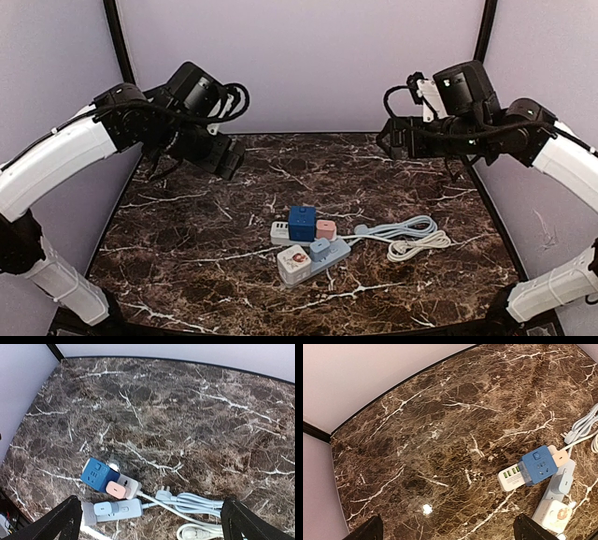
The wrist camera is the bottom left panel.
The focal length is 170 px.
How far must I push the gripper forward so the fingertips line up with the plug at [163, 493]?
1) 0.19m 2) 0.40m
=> 1
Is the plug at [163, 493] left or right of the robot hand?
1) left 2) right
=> 2
